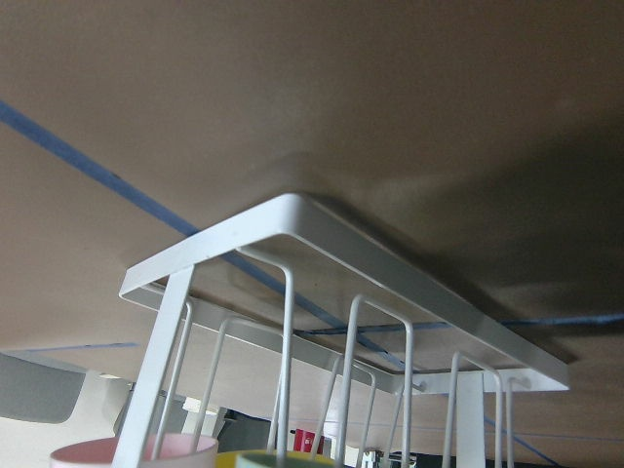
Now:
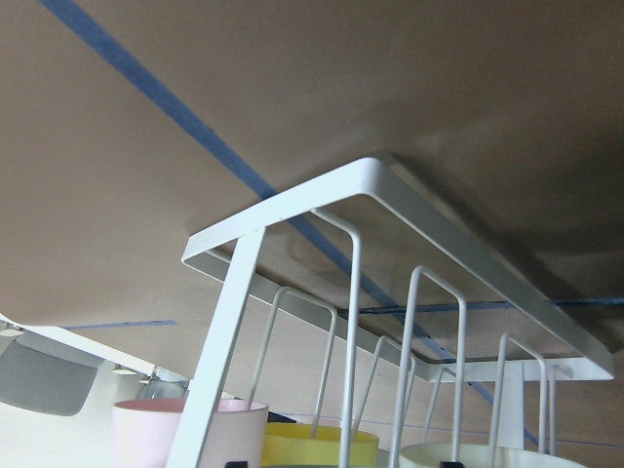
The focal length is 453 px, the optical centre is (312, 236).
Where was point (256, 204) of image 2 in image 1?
[181, 241]
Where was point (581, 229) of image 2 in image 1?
[513, 259]
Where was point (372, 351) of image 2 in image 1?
[331, 368]
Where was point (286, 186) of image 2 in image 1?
[207, 224]
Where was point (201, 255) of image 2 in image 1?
[137, 291]
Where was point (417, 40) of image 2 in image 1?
[303, 91]
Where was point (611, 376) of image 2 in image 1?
[567, 387]
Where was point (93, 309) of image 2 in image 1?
[51, 334]
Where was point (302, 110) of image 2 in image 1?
[204, 157]
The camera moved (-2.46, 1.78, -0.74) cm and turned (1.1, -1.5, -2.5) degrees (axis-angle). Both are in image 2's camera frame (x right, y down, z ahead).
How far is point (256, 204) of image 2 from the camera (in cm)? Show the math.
Match in image 1: (181, 241)
Lens distortion: small
Without the rotation = (181, 241) rotated by (-1.1, 1.5, 2.5) degrees = (193, 244)
Parallax in x = 193 - 256 = -63 px
Pixels from centre = 193 - 312 = -119 px
Depth = (focal length * move right - pixels from centre * move ahead) / parallax = (453 * (-2.46) - (-119) * (-0.74)) / (-63) = (-1114.38 - 88.06) / (-63) = -1202.44 / (-63) = 19.1 cm
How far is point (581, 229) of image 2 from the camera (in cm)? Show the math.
Match in image 1: (513, 259)
Lens distortion: small
Without the rotation = (513, 259) rotated by (-1.1, 1.5, 2.5) degrees = (526, 277)
Parallax in x = 526 - 581 = -55 px
Pixels from centre = 526 - 312 = 214 px
Depth = (focal length * move right - pixels from centre * move ahead) / parallax = (453 * (-2.46) - 214 * (-0.74)) / (-55) = (-1114.38 - (-158.36)) / (-55) = -956.02 / (-55) = 17.4 cm
